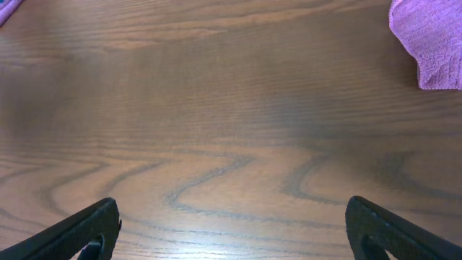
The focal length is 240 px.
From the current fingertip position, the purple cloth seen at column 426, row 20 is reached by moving 8.1 in right, 2.9 in up and 7.9 in forward.
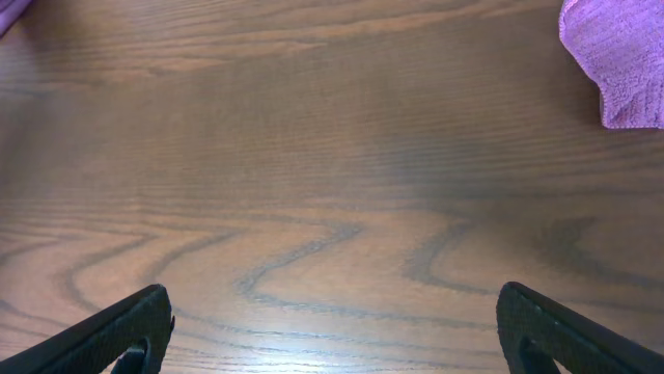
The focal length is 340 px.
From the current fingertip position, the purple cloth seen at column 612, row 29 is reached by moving 8.1 in right, 2.9 in up and 7.8 in forward.
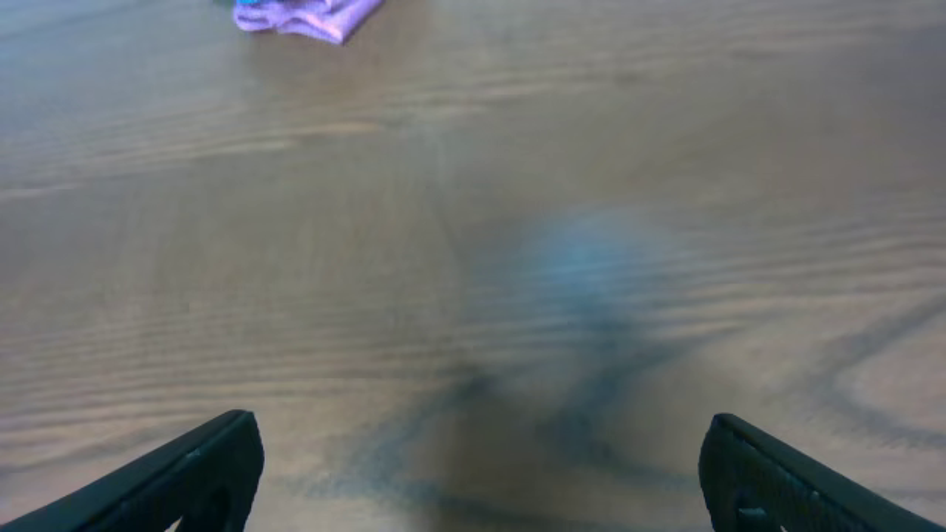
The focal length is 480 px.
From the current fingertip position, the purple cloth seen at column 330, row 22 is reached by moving 4.5 in left, 3.1 in up and 13.8 in forward.
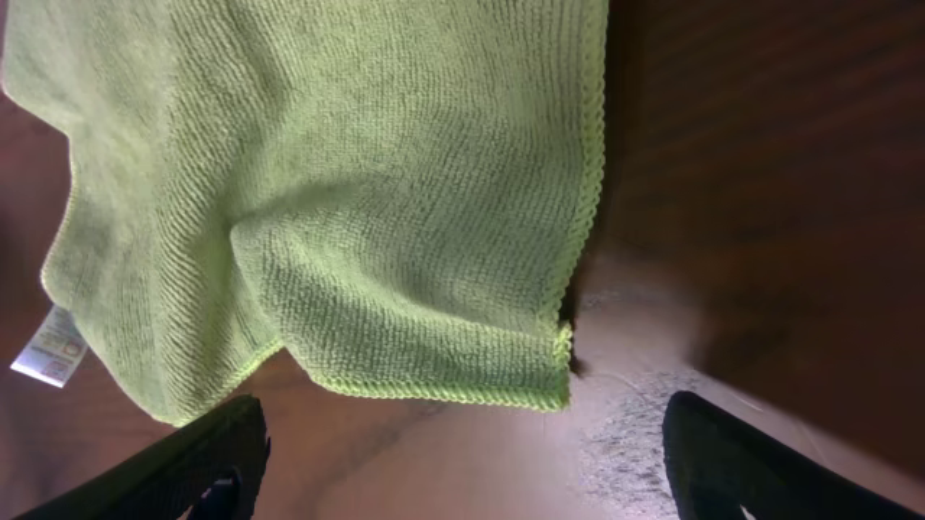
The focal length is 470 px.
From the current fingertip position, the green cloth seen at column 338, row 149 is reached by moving 1.5 in left, 1.6 in up and 3.0 in forward.
